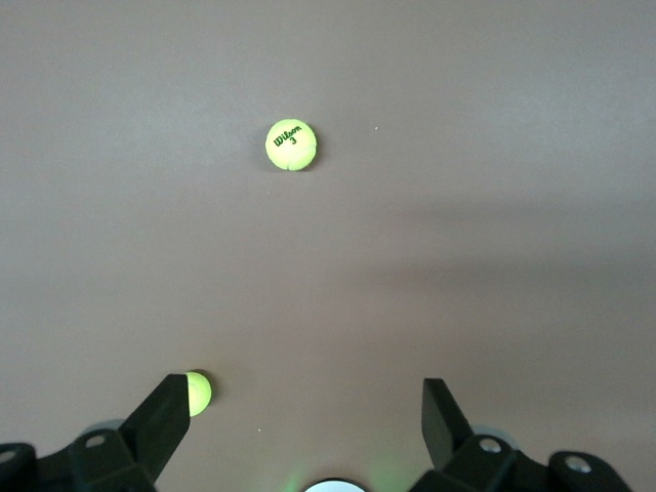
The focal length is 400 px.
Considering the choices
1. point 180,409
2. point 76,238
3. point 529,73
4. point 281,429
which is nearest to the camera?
point 180,409

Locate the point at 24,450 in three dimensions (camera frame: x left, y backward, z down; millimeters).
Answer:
(77, -99, 50)

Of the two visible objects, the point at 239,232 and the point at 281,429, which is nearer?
the point at 239,232

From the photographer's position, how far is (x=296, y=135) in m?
0.518

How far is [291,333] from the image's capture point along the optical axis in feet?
2.087

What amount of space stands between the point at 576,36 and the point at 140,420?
674 millimetres

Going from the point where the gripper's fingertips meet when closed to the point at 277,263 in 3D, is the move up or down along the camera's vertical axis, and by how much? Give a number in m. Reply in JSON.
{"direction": "up", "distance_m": 0.041}

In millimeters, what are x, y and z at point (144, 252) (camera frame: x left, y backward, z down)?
(289, -611, 3)

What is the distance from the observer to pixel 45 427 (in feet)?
2.221

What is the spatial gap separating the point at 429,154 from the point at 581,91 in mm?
228

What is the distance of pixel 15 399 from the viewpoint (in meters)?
0.665

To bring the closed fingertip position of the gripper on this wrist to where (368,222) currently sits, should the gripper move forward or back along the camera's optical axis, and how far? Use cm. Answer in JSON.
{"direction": "forward", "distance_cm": 43.4}

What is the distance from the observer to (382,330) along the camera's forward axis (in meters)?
0.634

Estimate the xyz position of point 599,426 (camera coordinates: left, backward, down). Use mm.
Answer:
(-453, -666, 299)

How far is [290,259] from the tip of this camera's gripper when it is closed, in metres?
0.452

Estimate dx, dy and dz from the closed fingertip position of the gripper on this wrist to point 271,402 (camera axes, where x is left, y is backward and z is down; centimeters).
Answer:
(9.0, -49.8, 19.2)

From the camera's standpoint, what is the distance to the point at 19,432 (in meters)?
0.679

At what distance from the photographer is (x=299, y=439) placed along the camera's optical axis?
677 millimetres

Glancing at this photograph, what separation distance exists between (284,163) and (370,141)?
132mm

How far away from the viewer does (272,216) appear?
598mm

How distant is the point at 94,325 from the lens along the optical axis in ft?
2.089

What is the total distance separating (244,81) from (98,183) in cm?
26.6

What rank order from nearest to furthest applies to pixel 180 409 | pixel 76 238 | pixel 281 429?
pixel 180 409 → pixel 76 238 → pixel 281 429

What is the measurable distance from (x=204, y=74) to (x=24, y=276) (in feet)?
1.395

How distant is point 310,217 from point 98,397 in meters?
0.471

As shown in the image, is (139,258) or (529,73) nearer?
(529,73)
